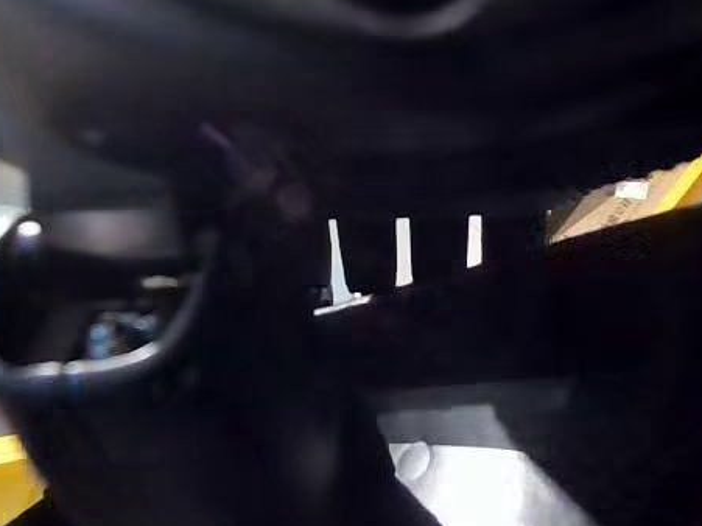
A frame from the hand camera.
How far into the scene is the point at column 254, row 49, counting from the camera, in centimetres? The point at column 254, row 49 sits about 4.9 cm away.
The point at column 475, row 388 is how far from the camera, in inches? 2.8 in or so.
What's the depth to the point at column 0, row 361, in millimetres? I'd estimate 55 mm.
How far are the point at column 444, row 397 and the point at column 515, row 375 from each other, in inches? Close to 0.4 in.
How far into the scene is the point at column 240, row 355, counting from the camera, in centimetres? Somewhere near 5.8 cm.
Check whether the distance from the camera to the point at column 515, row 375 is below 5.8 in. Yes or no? Yes.
